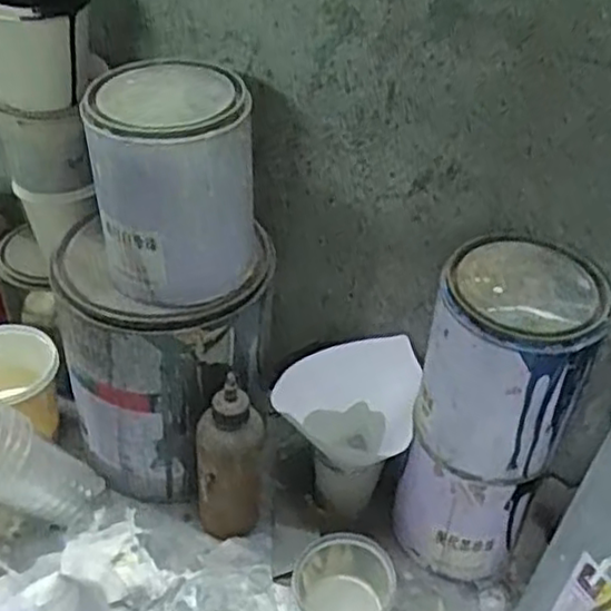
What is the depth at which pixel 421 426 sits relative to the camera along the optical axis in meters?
0.542

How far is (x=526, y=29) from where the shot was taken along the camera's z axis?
0.446 metres

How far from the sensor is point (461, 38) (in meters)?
0.468

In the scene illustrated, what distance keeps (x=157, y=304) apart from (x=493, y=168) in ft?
0.816

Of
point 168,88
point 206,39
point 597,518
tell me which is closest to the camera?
point 597,518

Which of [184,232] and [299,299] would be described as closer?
[184,232]

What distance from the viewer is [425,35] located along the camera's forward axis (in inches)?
18.90

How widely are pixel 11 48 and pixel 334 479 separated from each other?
41.1 centimetres

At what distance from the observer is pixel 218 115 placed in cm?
47.2

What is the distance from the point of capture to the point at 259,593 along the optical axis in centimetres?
59.0

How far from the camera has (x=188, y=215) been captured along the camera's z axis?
495 mm

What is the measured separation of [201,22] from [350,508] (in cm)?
40.6

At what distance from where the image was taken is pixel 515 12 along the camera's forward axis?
1.455 feet

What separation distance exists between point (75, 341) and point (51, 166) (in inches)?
5.39

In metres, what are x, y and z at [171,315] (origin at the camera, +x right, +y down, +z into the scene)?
(-0.092, 0.007, 0.529)

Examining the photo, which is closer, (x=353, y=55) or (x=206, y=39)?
(x=353, y=55)

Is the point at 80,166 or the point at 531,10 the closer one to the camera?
the point at 531,10

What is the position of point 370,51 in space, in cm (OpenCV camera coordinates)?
(4.3, -16.9, 50.2)

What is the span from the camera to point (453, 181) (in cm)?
52.9

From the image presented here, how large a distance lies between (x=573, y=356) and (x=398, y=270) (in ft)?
0.594

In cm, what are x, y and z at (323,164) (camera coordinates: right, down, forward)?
(1.3, -10.7, 57.4)

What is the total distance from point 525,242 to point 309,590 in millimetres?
295

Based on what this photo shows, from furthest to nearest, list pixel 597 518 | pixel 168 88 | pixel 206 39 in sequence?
pixel 206 39 → pixel 168 88 → pixel 597 518
